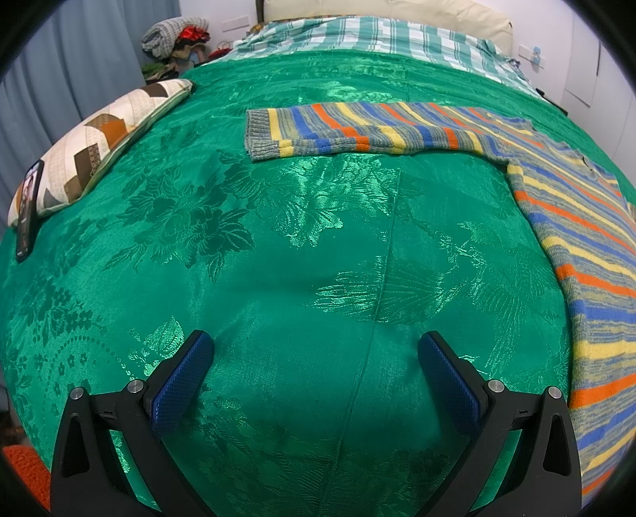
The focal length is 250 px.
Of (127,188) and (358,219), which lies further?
(127,188)

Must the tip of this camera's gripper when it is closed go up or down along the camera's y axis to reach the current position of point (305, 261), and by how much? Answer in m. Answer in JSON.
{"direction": "up", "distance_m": 0.035}

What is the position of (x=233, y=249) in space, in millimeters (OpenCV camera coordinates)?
(-41, -6, 119)

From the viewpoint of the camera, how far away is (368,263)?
0.11m

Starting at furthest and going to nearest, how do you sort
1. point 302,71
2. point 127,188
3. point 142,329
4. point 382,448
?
point 302,71 > point 127,188 > point 142,329 > point 382,448

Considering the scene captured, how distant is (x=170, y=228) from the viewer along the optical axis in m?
0.13

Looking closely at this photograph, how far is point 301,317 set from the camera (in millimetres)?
97

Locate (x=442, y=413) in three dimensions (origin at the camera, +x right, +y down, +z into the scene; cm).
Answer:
(4.9, 5.8, 7.1)

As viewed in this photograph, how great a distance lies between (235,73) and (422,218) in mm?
578

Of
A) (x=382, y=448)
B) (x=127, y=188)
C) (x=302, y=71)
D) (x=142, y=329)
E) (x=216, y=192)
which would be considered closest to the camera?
(x=382, y=448)

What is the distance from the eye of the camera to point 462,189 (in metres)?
0.14

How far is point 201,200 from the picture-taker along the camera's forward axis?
0.15 meters

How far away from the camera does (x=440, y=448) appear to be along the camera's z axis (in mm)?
62

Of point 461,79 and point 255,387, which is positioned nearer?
point 255,387

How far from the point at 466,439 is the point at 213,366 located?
0.11m

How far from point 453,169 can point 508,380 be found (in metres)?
0.15

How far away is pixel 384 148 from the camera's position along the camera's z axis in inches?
6.25

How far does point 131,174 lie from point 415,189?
0.853ft

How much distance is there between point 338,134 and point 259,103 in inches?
6.23

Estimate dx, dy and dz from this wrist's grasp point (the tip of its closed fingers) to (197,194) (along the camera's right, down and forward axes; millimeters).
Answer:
(-80, -80, 19)

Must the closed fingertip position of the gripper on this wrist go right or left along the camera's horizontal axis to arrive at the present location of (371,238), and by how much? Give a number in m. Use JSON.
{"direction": "right", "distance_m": 0.028}

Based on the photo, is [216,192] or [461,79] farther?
[461,79]

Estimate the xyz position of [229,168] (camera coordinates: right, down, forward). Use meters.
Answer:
(-0.062, -0.068, 0.162)

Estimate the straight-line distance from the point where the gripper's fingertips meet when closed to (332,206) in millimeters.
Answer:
65

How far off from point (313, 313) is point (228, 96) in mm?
355

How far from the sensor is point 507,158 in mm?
157

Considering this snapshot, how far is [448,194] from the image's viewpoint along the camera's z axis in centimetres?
13.6
